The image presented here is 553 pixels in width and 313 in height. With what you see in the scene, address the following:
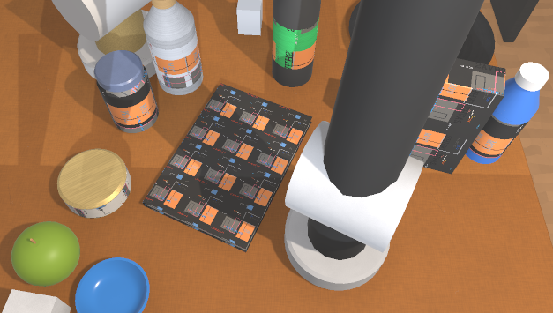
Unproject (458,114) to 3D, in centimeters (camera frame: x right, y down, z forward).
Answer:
(20.0, -4.7, 54.9)

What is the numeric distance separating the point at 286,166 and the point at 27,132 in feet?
1.188

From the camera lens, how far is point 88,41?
2.327ft

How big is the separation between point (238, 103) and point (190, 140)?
0.290ft

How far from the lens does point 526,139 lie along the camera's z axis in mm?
1739

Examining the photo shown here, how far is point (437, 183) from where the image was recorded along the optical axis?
642mm

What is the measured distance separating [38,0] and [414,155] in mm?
652

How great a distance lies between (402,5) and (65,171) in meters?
0.474

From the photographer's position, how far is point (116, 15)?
0.614 metres

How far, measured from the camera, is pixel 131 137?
26.26 inches

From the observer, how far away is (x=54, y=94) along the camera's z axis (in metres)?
0.702

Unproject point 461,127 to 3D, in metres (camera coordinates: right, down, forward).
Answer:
(0.210, -0.033, 0.566)

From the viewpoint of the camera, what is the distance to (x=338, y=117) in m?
0.380

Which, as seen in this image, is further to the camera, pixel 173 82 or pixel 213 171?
pixel 173 82

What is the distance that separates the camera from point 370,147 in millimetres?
372
